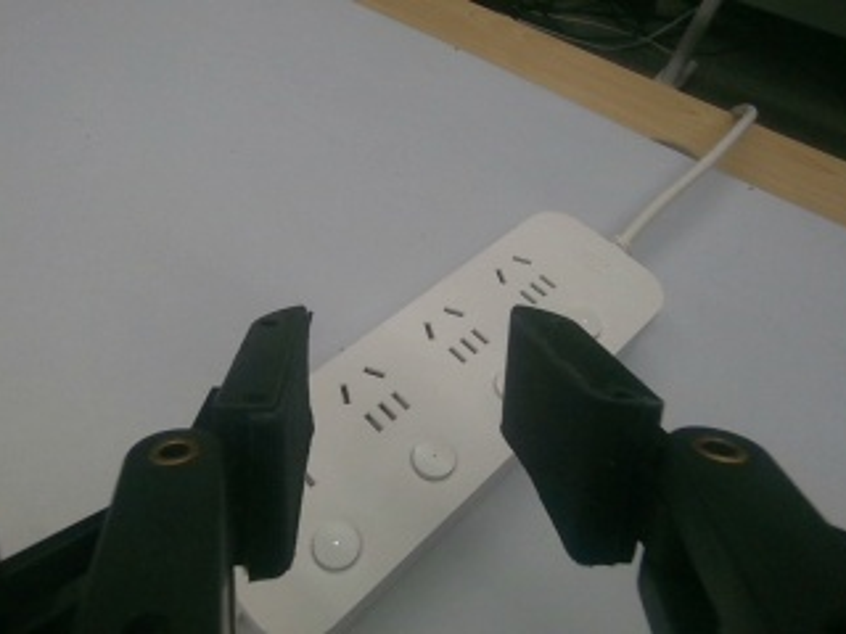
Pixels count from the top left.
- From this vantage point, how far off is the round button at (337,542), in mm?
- 172 millimetres
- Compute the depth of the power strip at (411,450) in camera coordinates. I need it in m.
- 0.191 metres
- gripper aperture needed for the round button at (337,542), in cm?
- 1.4 centimetres
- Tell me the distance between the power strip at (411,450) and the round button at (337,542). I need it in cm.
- 3.9 centimetres
